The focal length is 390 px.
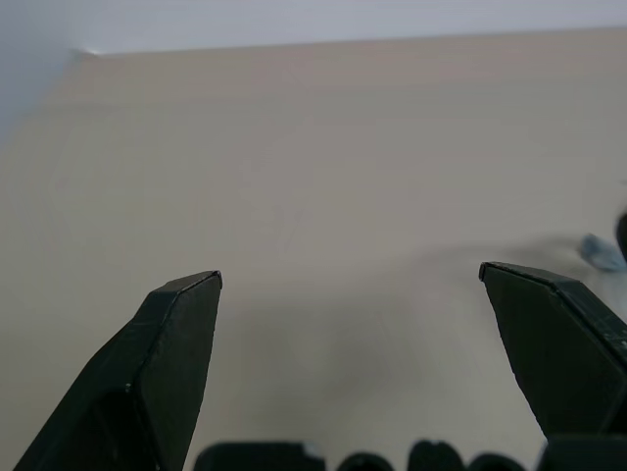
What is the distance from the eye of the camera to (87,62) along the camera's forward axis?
1.649 feet

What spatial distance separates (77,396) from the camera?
5.7cm

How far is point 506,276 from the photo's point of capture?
9.3 cm

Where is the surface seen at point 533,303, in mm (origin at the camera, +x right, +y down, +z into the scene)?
(47, 14, 82)

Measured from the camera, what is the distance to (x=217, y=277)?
10.1 centimetres

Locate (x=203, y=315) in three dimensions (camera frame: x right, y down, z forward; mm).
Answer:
(-25, 18, 89)

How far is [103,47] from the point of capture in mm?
519

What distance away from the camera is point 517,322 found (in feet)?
0.29

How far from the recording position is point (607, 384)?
6.2 cm

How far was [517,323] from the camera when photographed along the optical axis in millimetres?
88

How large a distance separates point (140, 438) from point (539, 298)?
7.9 centimetres

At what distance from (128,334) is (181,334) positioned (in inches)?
0.42

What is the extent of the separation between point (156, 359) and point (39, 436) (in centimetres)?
1.8

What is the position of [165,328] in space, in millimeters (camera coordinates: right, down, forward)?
(-26, 16, 69)

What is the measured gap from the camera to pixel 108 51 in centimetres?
52.3
